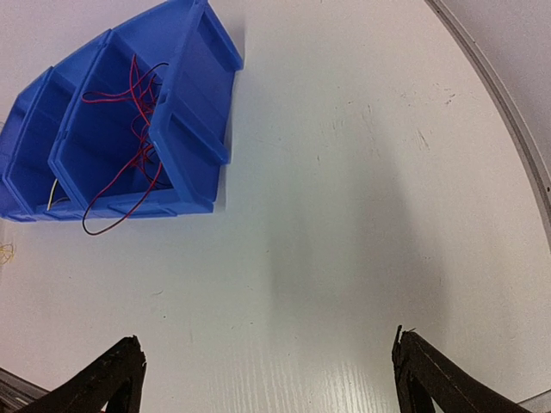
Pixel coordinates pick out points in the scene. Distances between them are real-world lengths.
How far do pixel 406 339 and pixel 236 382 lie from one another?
0.20m

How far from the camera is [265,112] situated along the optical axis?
12.27 inches

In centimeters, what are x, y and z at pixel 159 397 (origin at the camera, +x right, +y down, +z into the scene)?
(-11.4, 19.8, 25.0)

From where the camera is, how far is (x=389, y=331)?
0.21 meters

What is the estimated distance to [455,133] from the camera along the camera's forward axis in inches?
9.25

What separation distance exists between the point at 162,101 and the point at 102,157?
144 mm

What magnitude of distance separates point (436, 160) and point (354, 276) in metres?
0.13

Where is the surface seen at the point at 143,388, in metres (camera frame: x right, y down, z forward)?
(-0.136, 0.196, 0.258)

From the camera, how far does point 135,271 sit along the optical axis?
30.6 centimetres

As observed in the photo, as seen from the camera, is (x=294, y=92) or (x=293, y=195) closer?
(x=293, y=195)

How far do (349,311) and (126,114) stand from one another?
0.34 meters

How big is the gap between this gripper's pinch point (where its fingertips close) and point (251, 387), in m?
0.17

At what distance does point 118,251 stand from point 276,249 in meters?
0.20

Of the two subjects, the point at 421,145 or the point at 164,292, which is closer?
the point at 421,145

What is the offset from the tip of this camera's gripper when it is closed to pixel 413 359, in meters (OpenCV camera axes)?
(0.046, -0.004, -0.016)

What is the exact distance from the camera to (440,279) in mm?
206

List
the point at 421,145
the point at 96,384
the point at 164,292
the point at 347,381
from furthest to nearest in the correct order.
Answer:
the point at 164,292 > the point at 421,145 > the point at 347,381 > the point at 96,384

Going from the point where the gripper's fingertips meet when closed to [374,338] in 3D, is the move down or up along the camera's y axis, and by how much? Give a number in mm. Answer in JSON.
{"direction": "down", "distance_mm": 53}

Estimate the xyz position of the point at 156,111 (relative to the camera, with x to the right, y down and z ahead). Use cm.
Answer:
(-8.6, -7.2, 20.5)

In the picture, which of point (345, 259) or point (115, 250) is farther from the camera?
point (115, 250)

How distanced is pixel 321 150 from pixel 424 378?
23.2 centimetres

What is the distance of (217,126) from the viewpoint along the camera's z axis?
0.992ft

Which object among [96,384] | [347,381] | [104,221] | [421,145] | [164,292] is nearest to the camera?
[96,384]

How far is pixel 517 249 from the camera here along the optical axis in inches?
7.37

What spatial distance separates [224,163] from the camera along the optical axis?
30.2 cm

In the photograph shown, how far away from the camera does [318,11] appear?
34.1 centimetres

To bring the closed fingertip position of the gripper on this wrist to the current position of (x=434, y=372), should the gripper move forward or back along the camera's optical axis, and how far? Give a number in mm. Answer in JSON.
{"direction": "back", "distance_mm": 29}
